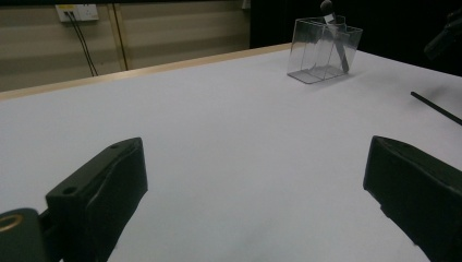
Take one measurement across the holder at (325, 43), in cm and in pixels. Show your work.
Real size ≈ 9.6 cm
Opposite edges: (319, 80), (329, 24)
Apparent size = √((329 - 319)² + (80 - 24)²) = 57 px
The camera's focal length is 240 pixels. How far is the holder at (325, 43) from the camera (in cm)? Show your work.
Depth = focal length × real size / apparent size = 240 × 9.6 / 57 = 40.4 cm
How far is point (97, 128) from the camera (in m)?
0.287
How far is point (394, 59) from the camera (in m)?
0.831
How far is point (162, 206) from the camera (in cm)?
19.8
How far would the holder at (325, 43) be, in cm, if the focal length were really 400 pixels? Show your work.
Depth = focal length × real size / apparent size = 400 × 9.6 / 57 = 67.4 cm
